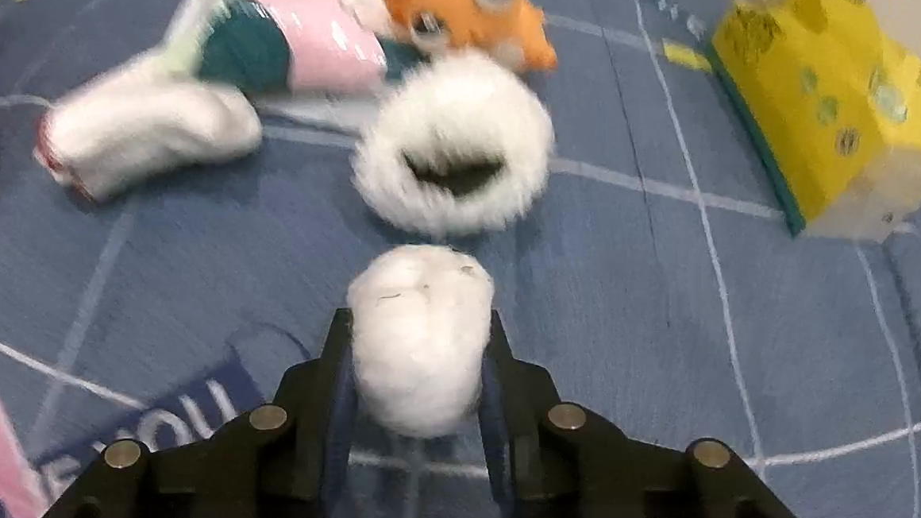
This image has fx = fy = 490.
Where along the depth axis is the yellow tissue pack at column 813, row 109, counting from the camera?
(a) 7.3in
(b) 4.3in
(a)
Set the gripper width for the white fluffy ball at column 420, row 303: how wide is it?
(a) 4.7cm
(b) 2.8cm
(b)
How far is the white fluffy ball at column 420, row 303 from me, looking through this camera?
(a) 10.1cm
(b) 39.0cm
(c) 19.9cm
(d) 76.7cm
(a)
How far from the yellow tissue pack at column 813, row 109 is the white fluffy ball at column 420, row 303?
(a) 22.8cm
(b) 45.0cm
(a)
